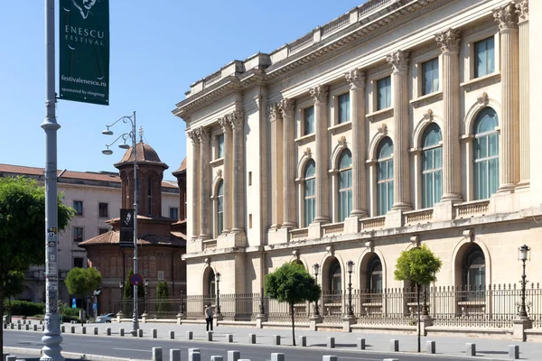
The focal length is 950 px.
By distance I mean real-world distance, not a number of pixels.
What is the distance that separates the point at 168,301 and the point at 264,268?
11.6m

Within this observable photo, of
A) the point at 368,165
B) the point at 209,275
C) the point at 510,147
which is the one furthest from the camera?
the point at 209,275

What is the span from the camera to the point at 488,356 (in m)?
29.7

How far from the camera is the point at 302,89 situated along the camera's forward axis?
58.2m

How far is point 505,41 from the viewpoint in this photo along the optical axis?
42.2 metres

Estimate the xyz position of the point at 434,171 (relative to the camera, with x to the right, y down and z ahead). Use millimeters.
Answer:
(8226, -479, 47719)

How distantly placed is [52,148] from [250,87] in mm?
45431

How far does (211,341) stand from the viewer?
4319 cm

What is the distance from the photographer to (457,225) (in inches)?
1740

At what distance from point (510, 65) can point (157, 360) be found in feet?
74.8

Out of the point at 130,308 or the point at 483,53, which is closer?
the point at 483,53

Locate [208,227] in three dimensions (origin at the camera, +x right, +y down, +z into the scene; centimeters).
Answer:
(-459, 347, 6912)

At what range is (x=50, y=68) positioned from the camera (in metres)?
18.0

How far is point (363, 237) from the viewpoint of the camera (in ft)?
168

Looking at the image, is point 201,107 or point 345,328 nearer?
point 345,328

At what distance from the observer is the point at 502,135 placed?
42406 millimetres

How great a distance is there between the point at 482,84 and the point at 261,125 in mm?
20586

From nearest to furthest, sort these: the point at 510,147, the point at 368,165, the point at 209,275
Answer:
1. the point at 510,147
2. the point at 368,165
3. the point at 209,275

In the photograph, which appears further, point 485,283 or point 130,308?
point 130,308

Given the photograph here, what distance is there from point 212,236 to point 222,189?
12.4ft

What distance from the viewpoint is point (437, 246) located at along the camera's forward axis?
4562 centimetres

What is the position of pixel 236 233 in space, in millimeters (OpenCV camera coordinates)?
(-2344, 3562, 63750)

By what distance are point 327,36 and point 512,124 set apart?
626 inches
